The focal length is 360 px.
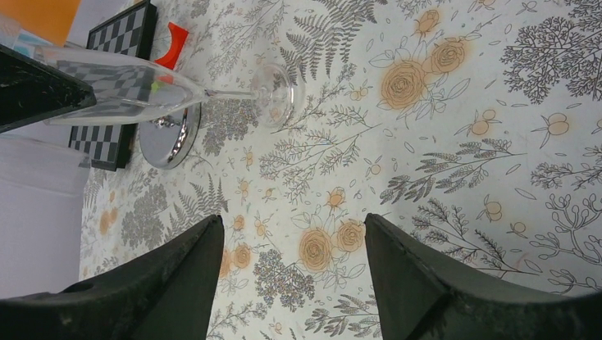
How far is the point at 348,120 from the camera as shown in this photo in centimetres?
34.1

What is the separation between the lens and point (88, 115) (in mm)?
249

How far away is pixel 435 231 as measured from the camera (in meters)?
0.273

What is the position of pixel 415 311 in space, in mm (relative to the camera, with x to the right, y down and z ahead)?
(29, 36, 89)

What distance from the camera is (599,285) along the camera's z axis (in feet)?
0.683

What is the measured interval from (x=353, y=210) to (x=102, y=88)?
0.222 metres

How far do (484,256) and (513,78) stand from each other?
0.129 metres

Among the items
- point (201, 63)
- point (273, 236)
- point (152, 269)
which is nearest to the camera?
point (152, 269)

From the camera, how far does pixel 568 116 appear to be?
231 mm

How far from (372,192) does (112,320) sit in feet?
0.883

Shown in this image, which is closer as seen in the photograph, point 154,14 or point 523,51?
point 523,51

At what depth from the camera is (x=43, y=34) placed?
0.361m

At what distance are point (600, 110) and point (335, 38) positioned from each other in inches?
9.10

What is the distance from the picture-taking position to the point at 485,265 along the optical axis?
0.247 metres

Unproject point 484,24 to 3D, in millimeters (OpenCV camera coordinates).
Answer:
(141, -112, 275)

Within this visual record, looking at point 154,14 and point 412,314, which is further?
point 154,14

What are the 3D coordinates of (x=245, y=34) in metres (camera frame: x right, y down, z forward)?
(-0.073, -0.179, 0.469)

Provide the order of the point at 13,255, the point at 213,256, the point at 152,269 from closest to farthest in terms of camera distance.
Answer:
the point at 152,269
the point at 213,256
the point at 13,255

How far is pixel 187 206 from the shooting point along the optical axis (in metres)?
0.493

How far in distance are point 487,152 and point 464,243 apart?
0.068 meters

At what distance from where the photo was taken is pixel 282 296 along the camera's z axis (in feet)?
1.178

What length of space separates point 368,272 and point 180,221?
303 mm

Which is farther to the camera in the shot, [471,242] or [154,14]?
[154,14]
